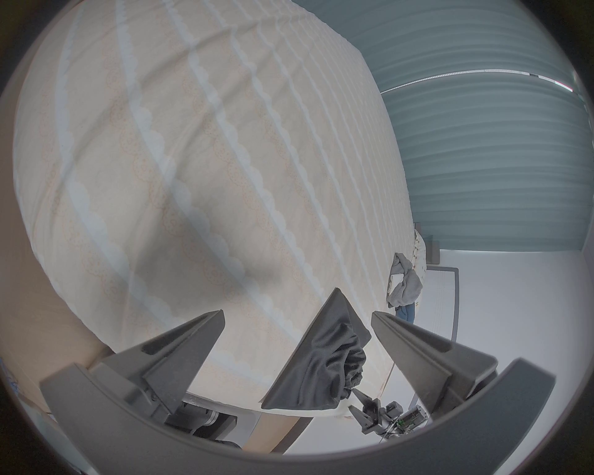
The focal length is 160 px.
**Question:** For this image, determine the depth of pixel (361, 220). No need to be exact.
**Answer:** around 0.36 m

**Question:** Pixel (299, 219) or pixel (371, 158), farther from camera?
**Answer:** pixel (371, 158)

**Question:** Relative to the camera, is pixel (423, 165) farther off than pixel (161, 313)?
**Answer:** yes

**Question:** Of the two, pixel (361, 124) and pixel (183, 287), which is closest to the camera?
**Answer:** pixel (183, 287)

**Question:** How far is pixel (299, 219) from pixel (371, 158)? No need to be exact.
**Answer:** around 0.39 m

